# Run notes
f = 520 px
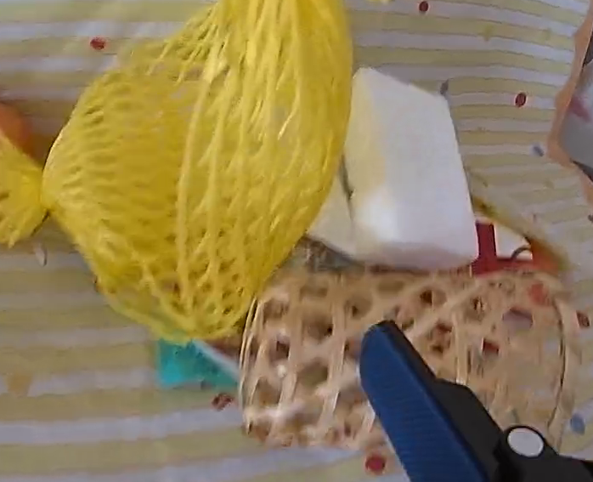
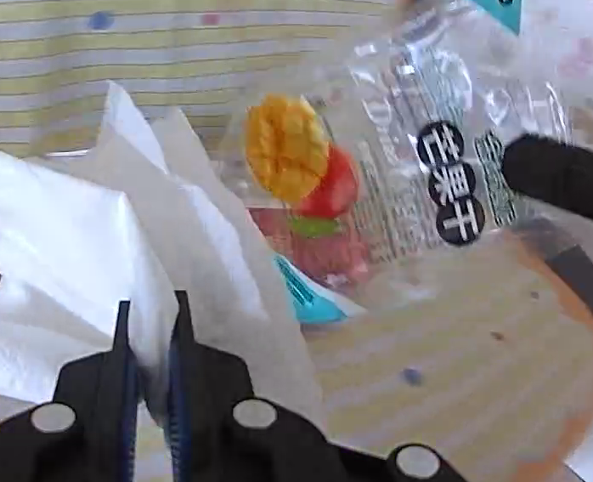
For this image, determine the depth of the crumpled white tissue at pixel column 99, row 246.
~115 mm

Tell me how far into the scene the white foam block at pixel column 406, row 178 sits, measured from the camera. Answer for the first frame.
~263 mm

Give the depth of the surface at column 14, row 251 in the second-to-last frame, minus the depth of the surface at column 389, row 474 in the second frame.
203 mm

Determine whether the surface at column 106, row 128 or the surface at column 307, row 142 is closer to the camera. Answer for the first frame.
the surface at column 307, row 142

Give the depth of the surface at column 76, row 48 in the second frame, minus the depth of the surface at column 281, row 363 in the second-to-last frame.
138 mm

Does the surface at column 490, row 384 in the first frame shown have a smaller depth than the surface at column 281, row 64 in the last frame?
yes

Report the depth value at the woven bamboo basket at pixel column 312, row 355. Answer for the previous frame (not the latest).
~185 mm

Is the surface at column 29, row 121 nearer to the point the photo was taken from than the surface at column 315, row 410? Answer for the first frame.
no

